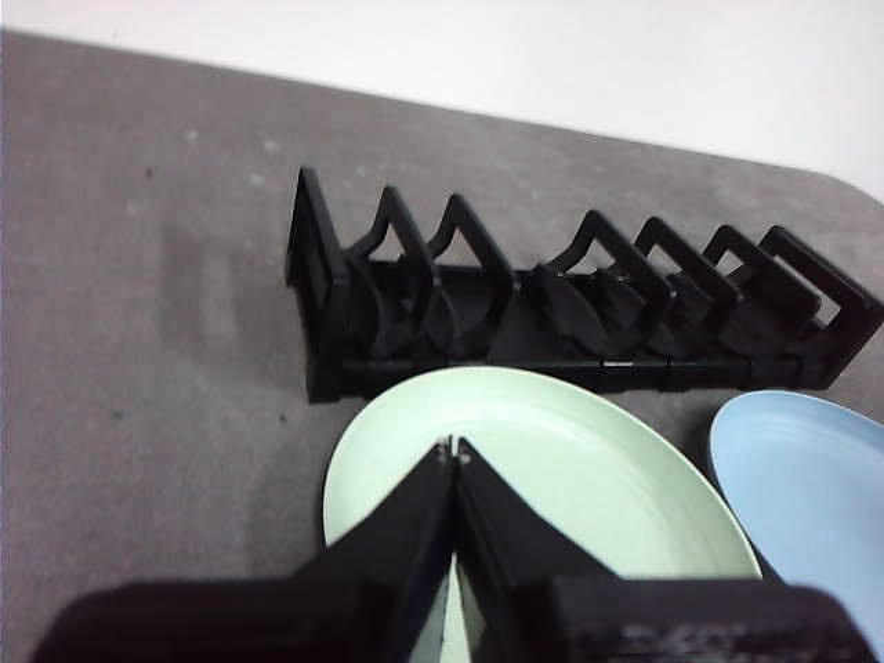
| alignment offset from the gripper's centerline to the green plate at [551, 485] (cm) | 5 right and 12 down |
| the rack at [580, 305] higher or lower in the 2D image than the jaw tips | higher |
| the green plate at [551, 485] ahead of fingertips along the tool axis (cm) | 17 |
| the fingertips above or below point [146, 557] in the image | above |
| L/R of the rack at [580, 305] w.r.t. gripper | right |
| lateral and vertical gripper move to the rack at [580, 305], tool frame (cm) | 9 right and 6 down |
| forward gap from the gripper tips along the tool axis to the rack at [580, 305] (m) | 0.30 |
